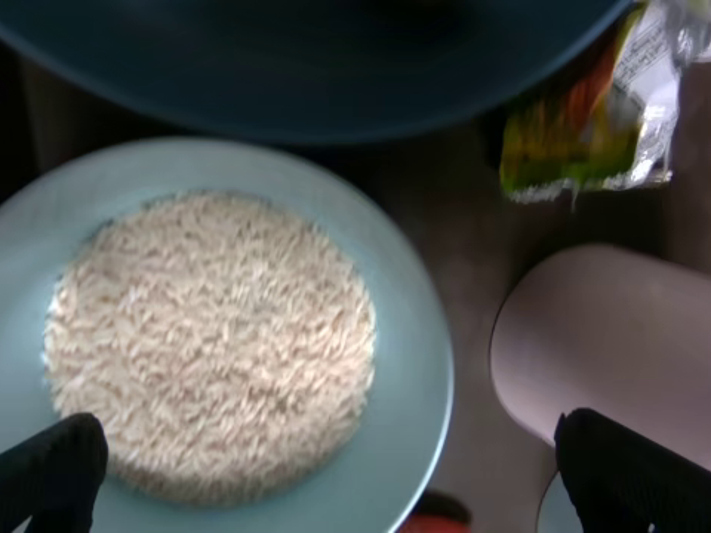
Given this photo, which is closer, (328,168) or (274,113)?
(274,113)

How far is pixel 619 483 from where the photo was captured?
7.9cm

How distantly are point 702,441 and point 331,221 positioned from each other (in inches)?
3.79

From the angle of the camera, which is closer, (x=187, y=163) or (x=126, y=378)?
(x=187, y=163)

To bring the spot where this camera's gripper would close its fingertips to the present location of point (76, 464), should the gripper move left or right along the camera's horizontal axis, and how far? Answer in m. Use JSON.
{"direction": "left", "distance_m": 0.045}

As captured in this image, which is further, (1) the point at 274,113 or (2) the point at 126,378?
(2) the point at 126,378

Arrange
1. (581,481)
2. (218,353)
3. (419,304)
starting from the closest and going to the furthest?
(581,481)
(419,304)
(218,353)

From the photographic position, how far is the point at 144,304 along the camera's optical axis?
0.13 metres

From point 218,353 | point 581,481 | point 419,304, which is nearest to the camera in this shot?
point 581,481

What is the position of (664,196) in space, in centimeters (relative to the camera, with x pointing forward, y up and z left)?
(17.7, 2.5, -11.1)

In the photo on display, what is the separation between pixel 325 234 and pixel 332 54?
0.05 m

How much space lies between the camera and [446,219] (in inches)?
6.30

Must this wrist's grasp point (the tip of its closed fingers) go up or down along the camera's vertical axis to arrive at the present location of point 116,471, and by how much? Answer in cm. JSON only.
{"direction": "down", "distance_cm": 2.5}

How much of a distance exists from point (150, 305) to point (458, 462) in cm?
12.2

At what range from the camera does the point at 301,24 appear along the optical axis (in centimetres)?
13.6

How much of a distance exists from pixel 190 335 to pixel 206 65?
73 millimetres

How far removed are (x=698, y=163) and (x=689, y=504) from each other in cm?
15.4

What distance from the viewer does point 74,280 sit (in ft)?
0.41

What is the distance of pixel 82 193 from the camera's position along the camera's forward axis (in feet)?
0.33

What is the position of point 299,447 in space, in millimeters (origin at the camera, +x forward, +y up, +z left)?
(145, -55, 17)

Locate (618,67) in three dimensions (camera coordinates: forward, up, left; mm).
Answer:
(109, 44, -58)

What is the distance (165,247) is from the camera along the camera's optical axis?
0.423ft

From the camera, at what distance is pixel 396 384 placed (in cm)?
13.8

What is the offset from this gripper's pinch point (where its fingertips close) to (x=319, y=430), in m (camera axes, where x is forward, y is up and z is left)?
(0.051, -0.016, 0.006)

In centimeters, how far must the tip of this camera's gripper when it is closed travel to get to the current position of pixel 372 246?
4.6

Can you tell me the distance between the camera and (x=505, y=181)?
144 mm

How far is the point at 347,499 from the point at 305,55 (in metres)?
0.12
